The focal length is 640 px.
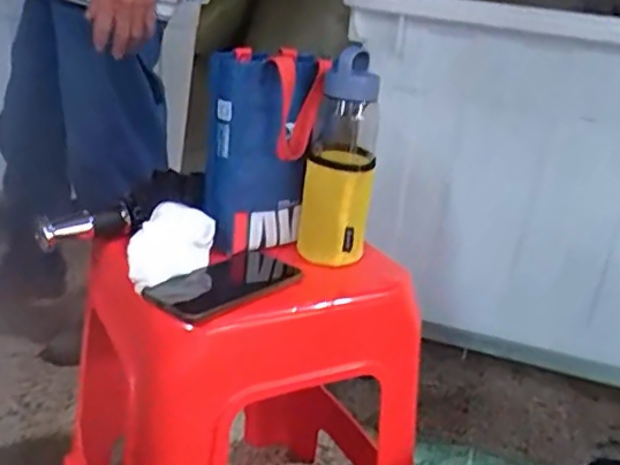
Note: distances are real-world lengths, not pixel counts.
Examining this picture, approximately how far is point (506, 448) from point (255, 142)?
0.827m

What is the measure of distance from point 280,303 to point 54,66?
63.7 cm

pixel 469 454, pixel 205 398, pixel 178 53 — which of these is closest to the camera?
pixel 205 398

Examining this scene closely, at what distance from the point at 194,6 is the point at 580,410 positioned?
3.992 feet

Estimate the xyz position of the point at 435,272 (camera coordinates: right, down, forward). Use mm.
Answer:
(224, 71, 1150)

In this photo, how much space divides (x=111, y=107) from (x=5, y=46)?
1.435 ft

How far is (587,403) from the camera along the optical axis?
1279 millimetres

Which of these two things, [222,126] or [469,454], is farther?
[469,454]

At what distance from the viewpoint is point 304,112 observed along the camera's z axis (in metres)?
0.672

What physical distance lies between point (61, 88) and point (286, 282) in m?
0.604

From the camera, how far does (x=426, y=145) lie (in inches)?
41.14

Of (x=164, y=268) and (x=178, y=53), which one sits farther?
(x=178, y=53)

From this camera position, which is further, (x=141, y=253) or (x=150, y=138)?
(x=150, y=138)

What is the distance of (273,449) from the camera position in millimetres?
1100

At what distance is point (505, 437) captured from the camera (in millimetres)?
1185

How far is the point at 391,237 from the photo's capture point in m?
1.185

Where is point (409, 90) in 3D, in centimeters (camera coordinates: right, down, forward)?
(15.5, -22.2, 100.0)

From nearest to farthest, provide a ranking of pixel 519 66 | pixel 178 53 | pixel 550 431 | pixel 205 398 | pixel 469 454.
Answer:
pixel 205 398, pixel 519 66, pixel 469 454, pixel 550 431, pixel 178 53

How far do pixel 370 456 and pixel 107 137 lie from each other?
2.137ft

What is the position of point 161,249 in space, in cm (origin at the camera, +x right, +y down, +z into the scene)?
(-14.5, 1.6, 62.9)

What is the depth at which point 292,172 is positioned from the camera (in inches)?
26.96

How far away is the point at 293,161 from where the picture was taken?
0.668 m

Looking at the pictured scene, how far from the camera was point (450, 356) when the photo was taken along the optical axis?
1429 mm
